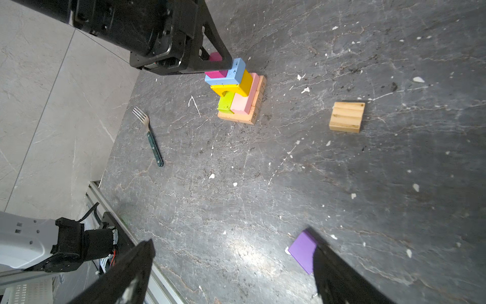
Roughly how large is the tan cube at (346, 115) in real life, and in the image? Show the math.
True span ≈ 3.2 cm
Edge pixels: (345, 131), (348, 102)
Apparent span = sqrt((348 - 345)^2 + (131 - 102)^2) = 29 px
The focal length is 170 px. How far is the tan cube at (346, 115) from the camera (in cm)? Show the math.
Distance = focal length * true span / apparent span = 170 * 3.2 / 29 = 18.8 cm
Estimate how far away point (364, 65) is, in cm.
20.8
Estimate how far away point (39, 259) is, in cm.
30.7
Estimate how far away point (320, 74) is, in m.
0.24
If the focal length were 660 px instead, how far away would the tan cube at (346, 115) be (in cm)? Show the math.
Distance = focal length * true span / apparent span = 660 * 3.2 / 29 = 72.8 cm
